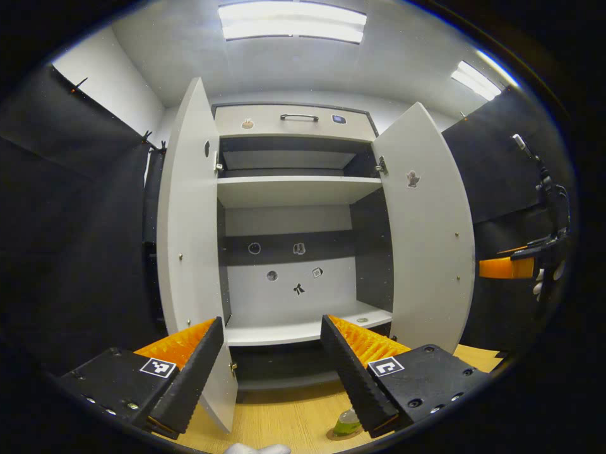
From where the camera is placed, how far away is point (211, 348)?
102 mm

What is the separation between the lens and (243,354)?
0.643 metres

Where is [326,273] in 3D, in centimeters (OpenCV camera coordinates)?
(9.4, 21.0, 78.9)

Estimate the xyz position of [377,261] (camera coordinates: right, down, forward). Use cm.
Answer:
(25.8, 13.4, 66.4)

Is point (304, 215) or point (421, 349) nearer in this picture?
point (421, 349)

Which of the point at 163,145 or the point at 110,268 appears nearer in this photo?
the point at 110,268

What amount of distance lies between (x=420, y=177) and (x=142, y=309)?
4.464 ft

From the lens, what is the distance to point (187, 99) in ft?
0.759

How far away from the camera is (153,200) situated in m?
0.971

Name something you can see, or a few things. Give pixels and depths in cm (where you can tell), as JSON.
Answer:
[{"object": "desk", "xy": [280, 423]}, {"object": "cabinet", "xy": [299, 188], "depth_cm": 58.8}]

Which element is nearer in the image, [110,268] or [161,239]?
[161,239]

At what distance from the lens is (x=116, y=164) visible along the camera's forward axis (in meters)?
0.640

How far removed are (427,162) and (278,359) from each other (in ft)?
2.846

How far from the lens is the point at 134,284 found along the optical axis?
2.463 feet

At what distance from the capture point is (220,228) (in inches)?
22.99

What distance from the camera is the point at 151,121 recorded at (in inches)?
49.94

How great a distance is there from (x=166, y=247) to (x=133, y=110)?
1.827 m

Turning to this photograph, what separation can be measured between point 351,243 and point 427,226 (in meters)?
0.435
